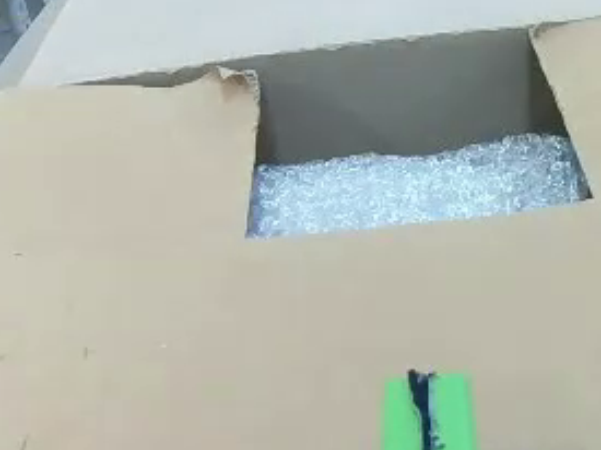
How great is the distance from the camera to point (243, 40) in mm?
340

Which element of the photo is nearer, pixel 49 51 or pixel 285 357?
pixel 285 357

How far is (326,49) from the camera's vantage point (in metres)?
0.329

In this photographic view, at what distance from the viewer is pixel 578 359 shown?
0.546ft

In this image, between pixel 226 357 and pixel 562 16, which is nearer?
pixel 226 357

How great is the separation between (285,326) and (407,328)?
0.097 ft

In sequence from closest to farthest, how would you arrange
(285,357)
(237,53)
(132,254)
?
1. (285,357)
2. (132,254)
3. (237,53)

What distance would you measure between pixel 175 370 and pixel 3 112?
0.631ft

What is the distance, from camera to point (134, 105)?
31.5 cm

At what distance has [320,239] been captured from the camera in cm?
21.3

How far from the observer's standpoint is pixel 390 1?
349 mm

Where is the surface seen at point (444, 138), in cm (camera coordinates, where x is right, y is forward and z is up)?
(6.5, 35.4, 3.9)

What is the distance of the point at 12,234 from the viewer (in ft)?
0.831

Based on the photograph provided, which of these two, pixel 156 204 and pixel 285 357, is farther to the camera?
pixel 156 204

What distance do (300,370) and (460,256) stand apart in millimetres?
52

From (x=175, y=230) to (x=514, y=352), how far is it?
0.118 m

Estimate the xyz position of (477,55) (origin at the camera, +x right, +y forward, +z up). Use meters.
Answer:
(0.076, 0.328, 0.073)

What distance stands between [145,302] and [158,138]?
0.335 feet

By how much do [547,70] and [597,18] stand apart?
53 mm

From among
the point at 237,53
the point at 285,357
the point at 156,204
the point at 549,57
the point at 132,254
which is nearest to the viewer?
the point at 285,357

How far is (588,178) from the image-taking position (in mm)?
230

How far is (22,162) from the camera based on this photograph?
28.9cm

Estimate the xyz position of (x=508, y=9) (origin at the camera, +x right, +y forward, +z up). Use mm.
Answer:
(90, 329, 95)
